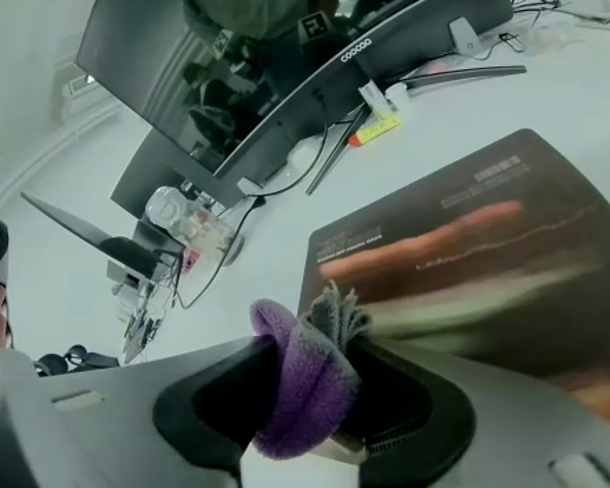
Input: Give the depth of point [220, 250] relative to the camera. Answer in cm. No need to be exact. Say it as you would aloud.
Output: Thirty-seven centimetres.
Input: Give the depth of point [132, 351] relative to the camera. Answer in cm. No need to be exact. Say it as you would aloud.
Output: Seventy-seven centimetres.
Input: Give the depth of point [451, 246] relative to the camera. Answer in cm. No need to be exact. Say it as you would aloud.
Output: Twelve centimetres.
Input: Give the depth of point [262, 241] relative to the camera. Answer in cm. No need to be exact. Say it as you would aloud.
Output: Thirty-four centimetres.
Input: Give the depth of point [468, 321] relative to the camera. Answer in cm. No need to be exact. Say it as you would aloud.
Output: Nine centimetres.
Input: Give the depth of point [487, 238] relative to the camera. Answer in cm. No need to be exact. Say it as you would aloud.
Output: Ten centimetres.
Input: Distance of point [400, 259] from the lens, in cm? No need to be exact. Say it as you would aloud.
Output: Fourteen centimetres.
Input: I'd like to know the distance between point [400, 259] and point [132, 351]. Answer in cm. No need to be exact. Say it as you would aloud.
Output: One hundred nineteen centimetres.
